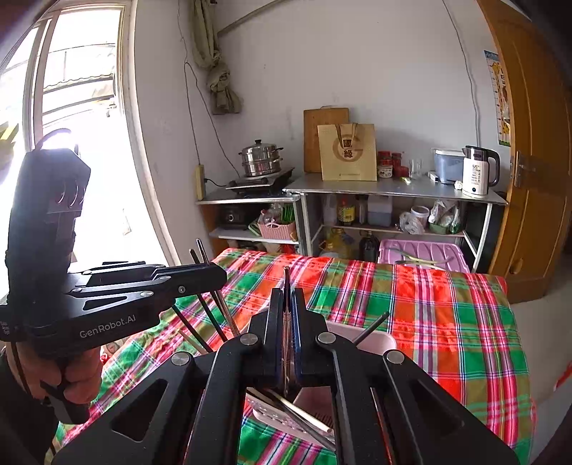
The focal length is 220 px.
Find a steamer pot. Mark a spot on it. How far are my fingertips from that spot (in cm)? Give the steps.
Where the fingertips would meet: pixel (286, 300), depth ≈ 12.9 cm
Steamer pot: pixel (261, 157), depth ≈ 127.0 cm
Ahead = object depth − fingertip depth = 127.0 − 12.9 = 114.1 cm
Right of the fingertips ≈ -14.0 cm
Down from the fingertips ≈ -53.5 cm
Distance = √(ahead² + right² + down²) = √(114.1² + (-14.0)² + (-53.5)²) = 126.8 cm
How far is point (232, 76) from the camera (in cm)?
133.1
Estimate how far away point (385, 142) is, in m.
1.201
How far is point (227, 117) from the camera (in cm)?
150.9
